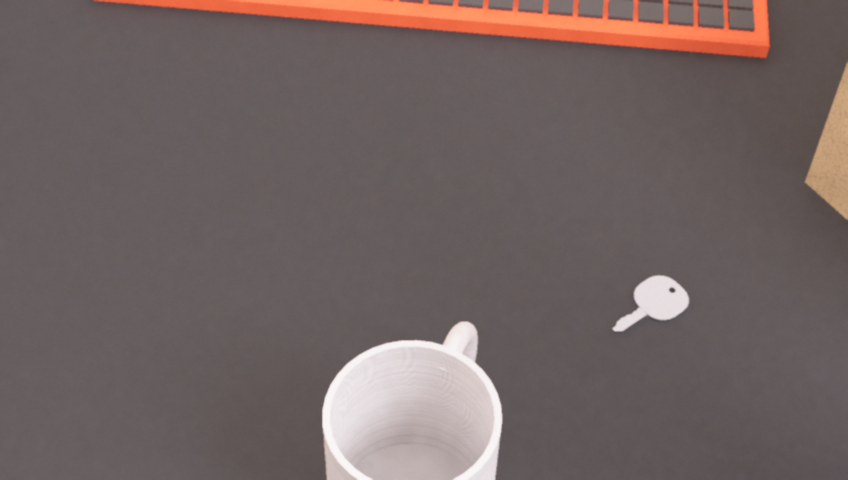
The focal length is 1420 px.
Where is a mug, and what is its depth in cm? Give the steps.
Location: (413, 413)
Endpoints: (325, 401), (498, 401)
Apparent size = 498 - 325 = 173 px
Physical size ≈ 7.7 cm
Depth = focal length × physical size / apparent size = 1420 × 7.7 / 173 = 63.2 cm
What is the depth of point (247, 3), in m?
0.904
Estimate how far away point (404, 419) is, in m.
0.697
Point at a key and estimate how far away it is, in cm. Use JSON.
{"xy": [655, 302], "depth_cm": 77.5}
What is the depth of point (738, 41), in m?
0.887
